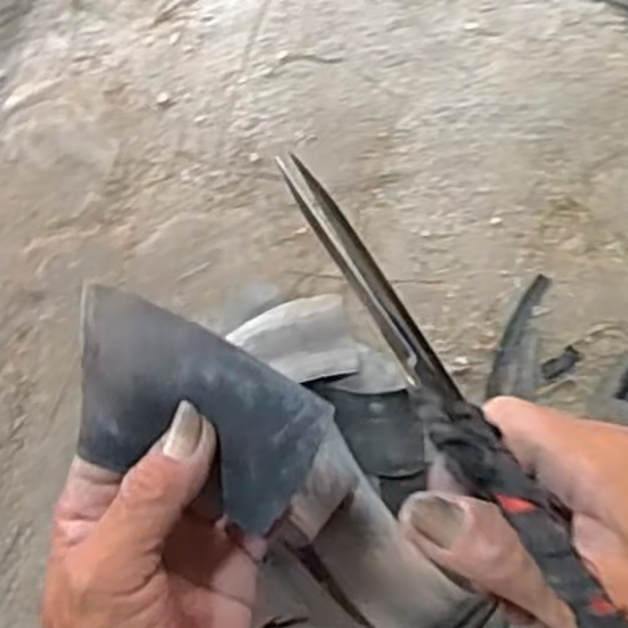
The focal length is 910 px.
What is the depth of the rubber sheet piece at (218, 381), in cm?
33.0
